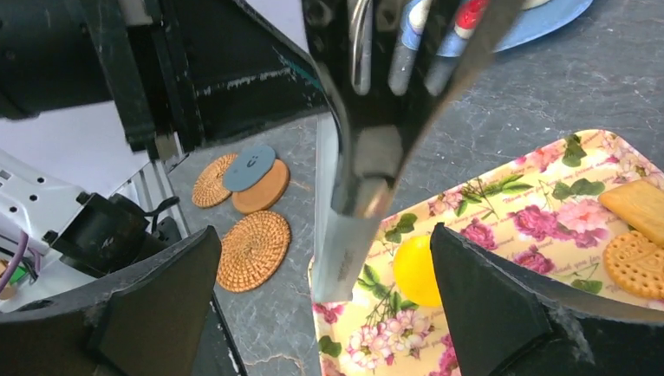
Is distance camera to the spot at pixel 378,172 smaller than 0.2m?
yes

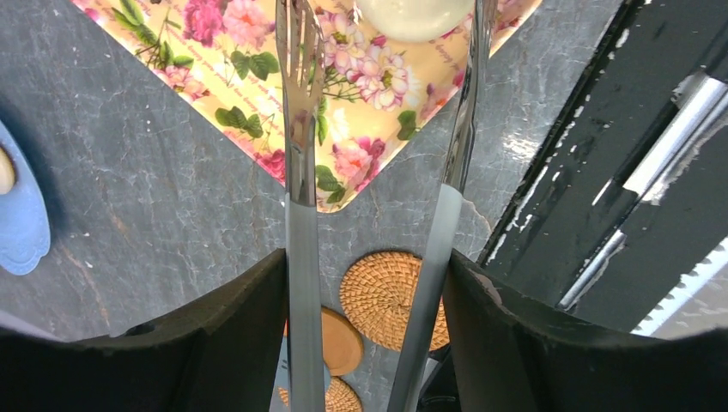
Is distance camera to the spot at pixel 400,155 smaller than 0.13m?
no

